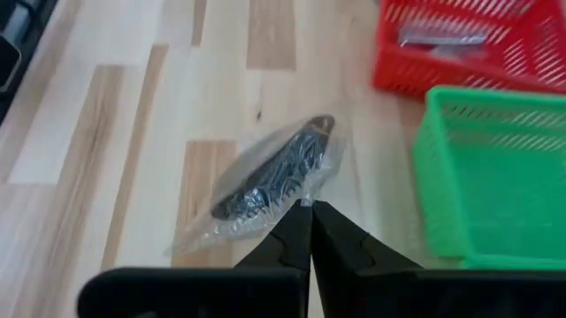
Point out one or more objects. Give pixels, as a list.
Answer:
- dark grey disc (264, 180)

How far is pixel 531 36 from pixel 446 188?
203 millimetres

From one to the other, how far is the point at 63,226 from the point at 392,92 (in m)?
0.273

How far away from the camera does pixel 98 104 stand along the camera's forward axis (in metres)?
0.233

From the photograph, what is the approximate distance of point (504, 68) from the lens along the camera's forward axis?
0.898 ft

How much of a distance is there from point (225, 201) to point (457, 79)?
195 millimetres

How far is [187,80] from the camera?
0.816ft

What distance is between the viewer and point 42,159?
210 millimetres

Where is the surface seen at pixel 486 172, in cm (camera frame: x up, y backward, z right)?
(-1.0, -22.9, 16.4)

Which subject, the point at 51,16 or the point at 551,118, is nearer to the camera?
the point at 551,118

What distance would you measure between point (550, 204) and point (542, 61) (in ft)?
0.391

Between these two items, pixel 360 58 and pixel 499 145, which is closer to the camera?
pixel 499 145

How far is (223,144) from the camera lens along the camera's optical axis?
225 millimetres

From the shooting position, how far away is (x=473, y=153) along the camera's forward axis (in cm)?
23.7

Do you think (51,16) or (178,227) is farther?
(51,16)

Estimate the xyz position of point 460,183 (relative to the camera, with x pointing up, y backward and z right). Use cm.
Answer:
(-1.8, -22.4, 13.9)

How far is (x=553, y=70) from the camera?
0.227 m

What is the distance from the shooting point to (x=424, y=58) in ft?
0.667
